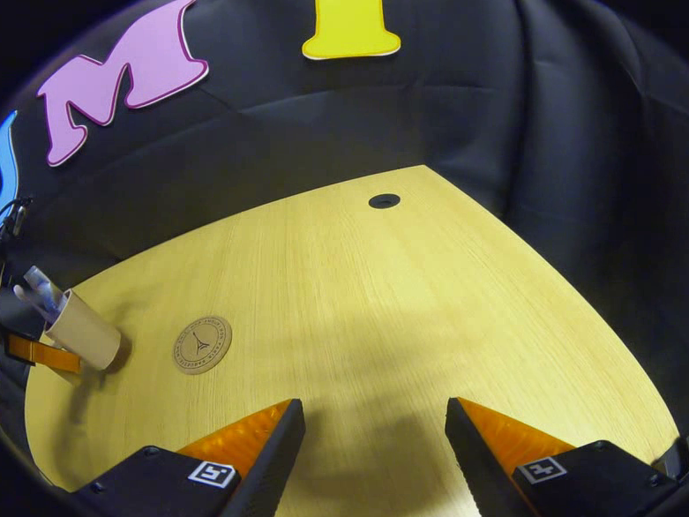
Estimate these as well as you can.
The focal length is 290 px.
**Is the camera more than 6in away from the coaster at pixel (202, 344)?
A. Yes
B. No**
A. Yes

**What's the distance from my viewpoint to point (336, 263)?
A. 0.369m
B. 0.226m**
A. 0.369m

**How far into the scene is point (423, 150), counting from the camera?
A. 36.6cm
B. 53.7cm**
B. 53.7cm

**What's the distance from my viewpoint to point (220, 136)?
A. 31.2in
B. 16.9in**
B. 16.9in

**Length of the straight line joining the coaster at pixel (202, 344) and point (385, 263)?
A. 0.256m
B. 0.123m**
A. 0.256m

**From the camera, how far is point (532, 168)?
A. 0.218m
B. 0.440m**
B. 0.440m

